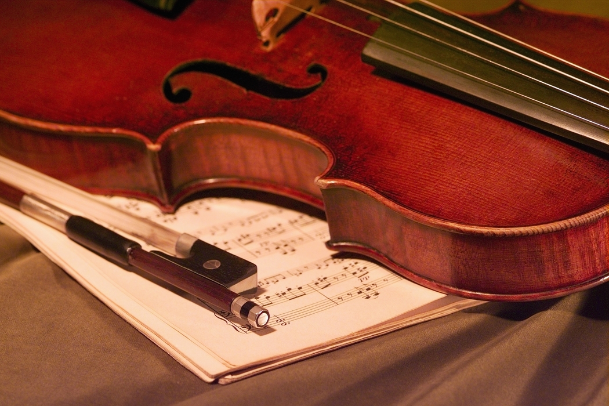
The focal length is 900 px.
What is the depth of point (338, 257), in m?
0.370
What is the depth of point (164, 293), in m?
0.349
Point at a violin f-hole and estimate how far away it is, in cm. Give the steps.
Position in the image: (239, 81)
Edge pixels: (165, 78), (322, 83)
Size in pixels = √((322 − 165)² + (83 − 78)²) = 157 px
Physical size ≈ 7.0 cm
Distance = focal length × physical size / size in pixels = 900 × 7.0 / 157 = 40.1 cm
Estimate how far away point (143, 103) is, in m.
0.394
